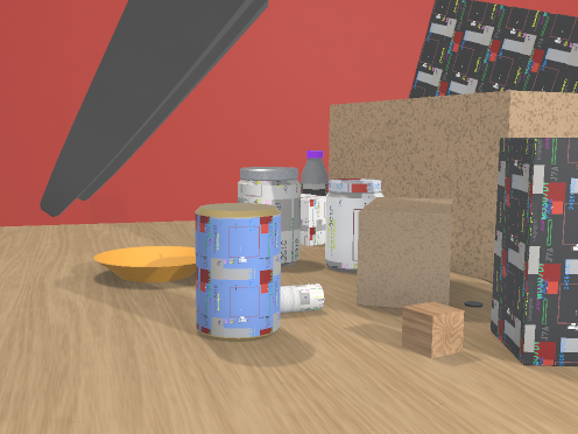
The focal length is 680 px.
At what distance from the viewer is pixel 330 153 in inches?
44.31

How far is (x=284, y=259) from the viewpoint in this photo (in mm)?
884

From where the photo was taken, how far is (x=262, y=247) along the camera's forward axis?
55.7 centimetres

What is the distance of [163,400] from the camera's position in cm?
43.5

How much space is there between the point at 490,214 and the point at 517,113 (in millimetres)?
119

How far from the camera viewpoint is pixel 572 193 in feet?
1.631

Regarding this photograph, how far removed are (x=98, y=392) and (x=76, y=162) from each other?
25.8 cm

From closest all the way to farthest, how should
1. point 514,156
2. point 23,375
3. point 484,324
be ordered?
1. point 23,375
2. point 514,156
3. point 484,324

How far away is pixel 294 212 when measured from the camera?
88.7 cm

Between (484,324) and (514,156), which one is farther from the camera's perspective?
(484,324)

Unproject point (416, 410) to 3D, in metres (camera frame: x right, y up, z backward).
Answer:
(0.080, -0.122, -0.427)

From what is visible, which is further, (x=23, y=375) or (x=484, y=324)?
(x=484, y=324)

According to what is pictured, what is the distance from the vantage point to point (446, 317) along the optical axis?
1.742ft

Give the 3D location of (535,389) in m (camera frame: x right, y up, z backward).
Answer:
(0.168, -0.117, -0.466)

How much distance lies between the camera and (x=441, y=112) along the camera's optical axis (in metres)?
0.873

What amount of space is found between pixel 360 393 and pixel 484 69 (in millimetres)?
636

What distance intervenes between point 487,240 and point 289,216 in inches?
9.73
